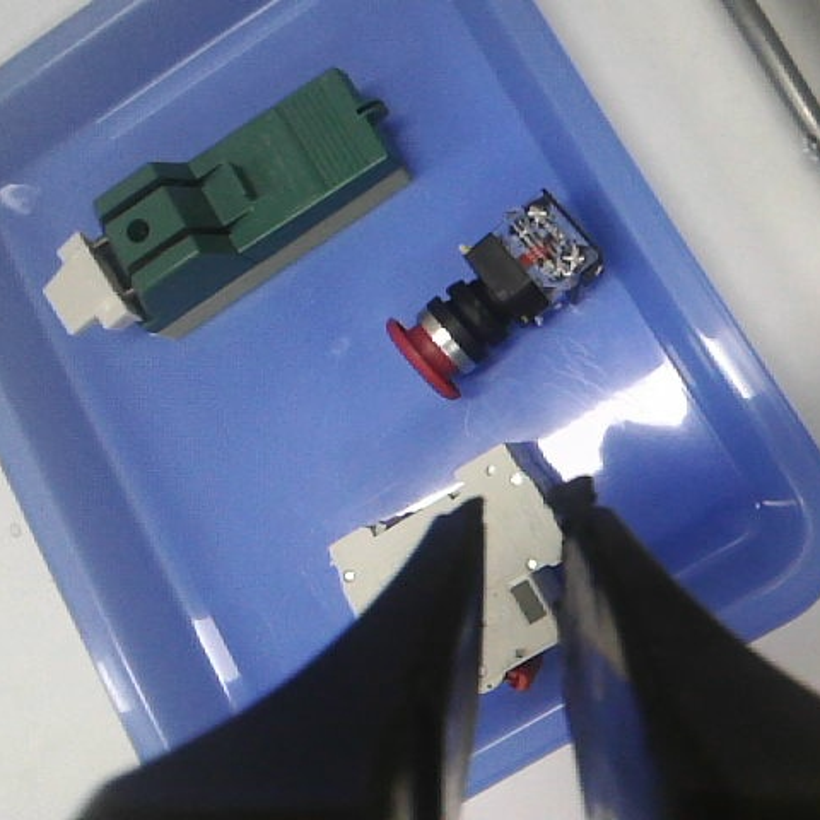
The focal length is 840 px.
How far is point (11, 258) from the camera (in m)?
0.34
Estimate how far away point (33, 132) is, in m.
0.34
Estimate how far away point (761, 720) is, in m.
0.07
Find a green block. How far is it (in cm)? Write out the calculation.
Pixel: (202, 229)
Edge pixels: (117, 281), (381, 105)
Apparent size = √((381 − 117)² + (281 − 105)²) = 317 px
Actual size ≈ 11.7 cm
Distance from the camera = focal length × actual size ÷ apparent size = 840 × 11.7 ÷ 317 = 31.0 cm
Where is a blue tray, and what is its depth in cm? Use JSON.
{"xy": [187, 474], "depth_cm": 33.5}
